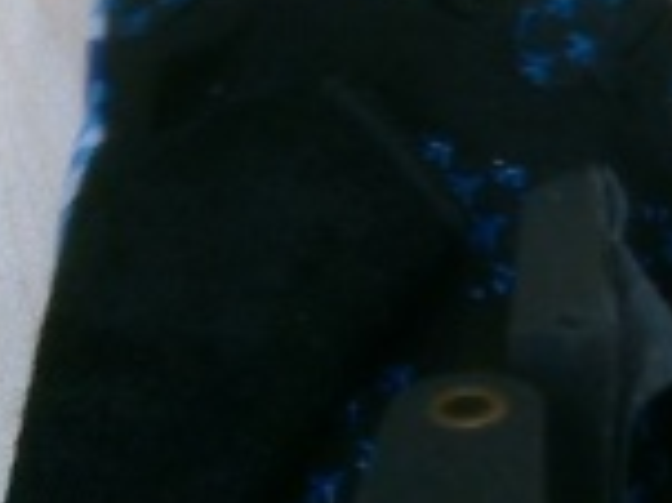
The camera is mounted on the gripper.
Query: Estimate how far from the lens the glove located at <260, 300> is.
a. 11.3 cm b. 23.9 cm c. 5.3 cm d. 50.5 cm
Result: a. 11.3 cm
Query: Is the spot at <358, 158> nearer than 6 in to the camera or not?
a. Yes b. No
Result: a. Yes
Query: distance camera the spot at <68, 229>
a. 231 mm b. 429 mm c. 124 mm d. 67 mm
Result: c. 124 mm
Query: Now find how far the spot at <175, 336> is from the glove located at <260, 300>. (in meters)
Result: 0.010 m
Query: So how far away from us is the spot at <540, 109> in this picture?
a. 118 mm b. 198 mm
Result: a. 118 mm
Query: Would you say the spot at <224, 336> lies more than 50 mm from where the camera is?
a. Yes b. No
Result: a. Yes
